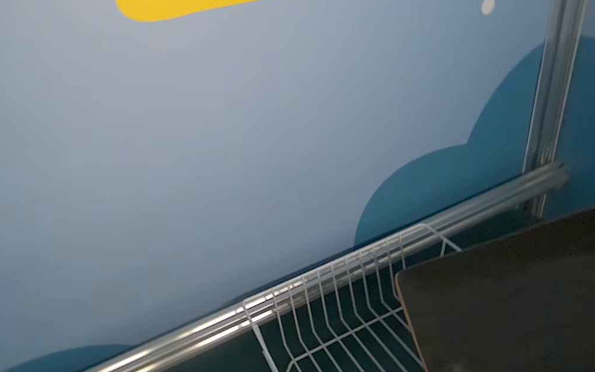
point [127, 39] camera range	40.4 cm
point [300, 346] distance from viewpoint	63.5 cm
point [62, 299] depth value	48.7 cm
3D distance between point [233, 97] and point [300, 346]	37.2 cm
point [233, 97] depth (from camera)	49.9 cm
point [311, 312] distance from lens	68.4 cm
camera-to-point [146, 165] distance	47.5 cm
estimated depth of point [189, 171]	50.9 cm
